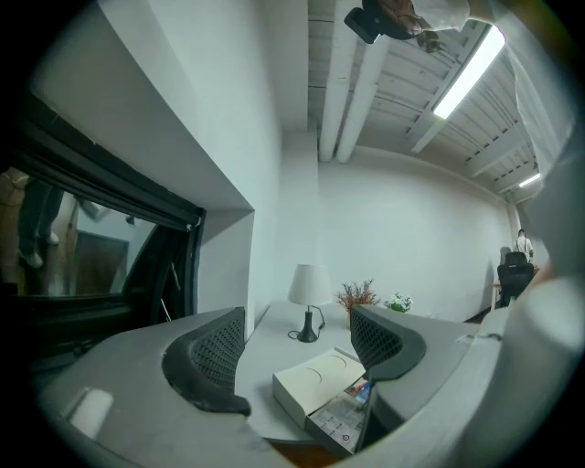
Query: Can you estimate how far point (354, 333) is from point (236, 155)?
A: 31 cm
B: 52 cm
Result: B
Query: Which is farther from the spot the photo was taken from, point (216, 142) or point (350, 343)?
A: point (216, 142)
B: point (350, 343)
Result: B
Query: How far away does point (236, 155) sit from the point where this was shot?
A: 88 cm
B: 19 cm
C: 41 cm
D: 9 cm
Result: C
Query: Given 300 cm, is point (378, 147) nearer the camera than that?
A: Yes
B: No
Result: A
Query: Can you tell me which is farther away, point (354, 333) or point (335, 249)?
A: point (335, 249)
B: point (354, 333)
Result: A
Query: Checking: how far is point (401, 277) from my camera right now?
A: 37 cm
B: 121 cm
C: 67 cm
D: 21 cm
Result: B
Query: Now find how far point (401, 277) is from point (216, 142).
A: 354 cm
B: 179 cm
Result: B
